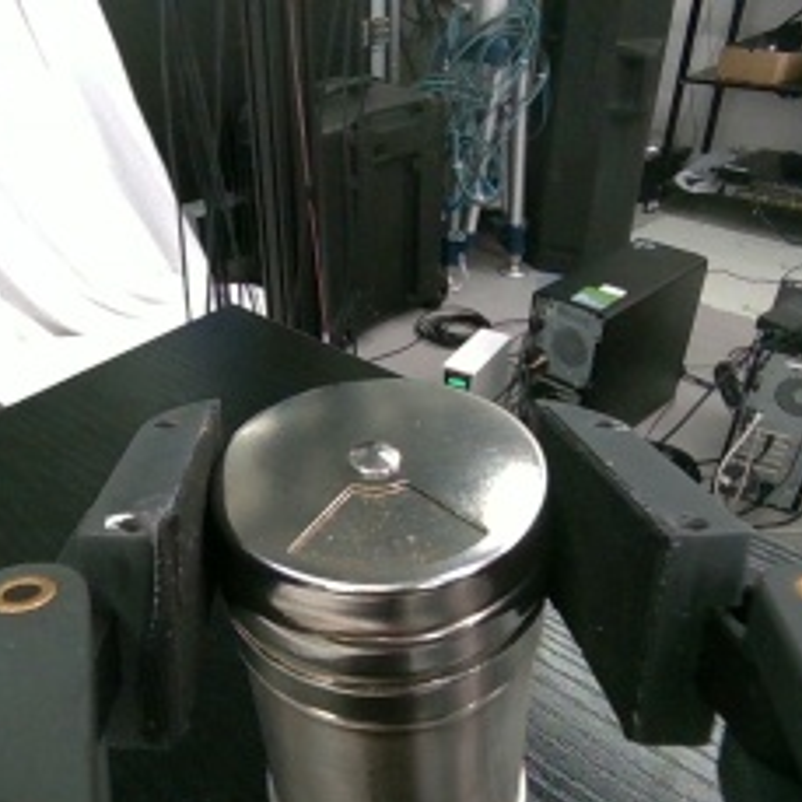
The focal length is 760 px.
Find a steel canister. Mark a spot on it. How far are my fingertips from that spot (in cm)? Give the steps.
Where the fingertips would meet: at (368, 462), depth: about 11.2 cm
Steel canister: at (379, 597), depth: about 7.0 cm
Ahead = object depth - fingertip depth = 7.0 - 11.2 = -4.2 cm
Right of the fingertips: about -0.2 cm
Down from the fingertips: about 1.0 cm
Total distance = sqrt(ahead^2 + right^2 + down^2) = sqrt((-4.2)^2 + (-0.2)^2 + 1.0^2) = 4.3 cm
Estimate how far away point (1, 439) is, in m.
0.239
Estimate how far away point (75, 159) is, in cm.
169.2
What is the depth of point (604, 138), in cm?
204.6
